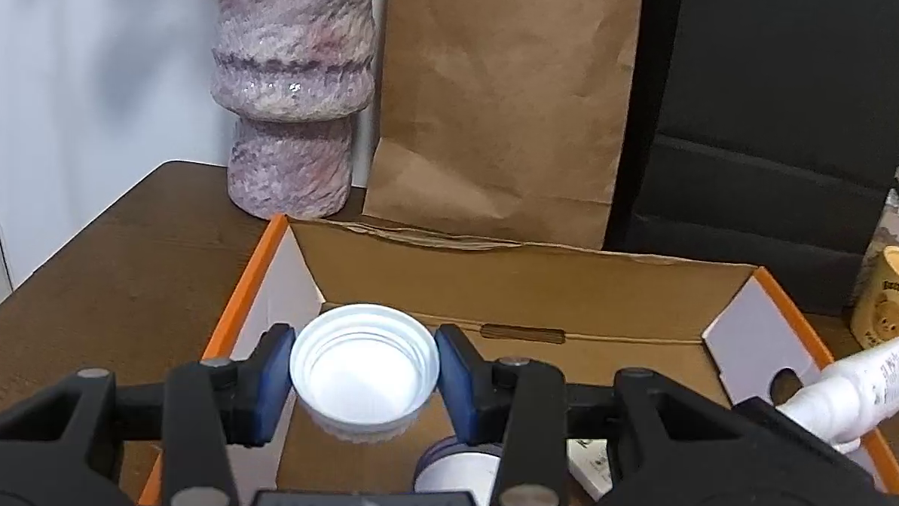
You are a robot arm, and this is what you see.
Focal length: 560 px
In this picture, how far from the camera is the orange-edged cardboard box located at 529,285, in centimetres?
The camera is separated from the orange-edged cardboard box located at 529,285 by 33.6 cm.
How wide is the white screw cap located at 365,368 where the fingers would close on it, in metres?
To grasp the white screw cap located at 365,368, the gripper must open about 0.036 m.
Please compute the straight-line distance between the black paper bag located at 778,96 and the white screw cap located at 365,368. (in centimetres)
A straight line from the black paper bag located at 778,96 to the white screw cap located at 365,368 would be 37.9 cm long.
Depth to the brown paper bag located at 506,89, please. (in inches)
In this image, the depth of the brown paper bag located at 506,89 is roughly 16.3 in.
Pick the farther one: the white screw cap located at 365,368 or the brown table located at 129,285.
Between the white screw cap located at 365,368 and the brown table located at 129,285, the object deeper in the scene is the brown table.
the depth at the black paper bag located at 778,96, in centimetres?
From the viewpoint of this photo, the black paper bag located at 778,96 is 33.0 cm away.
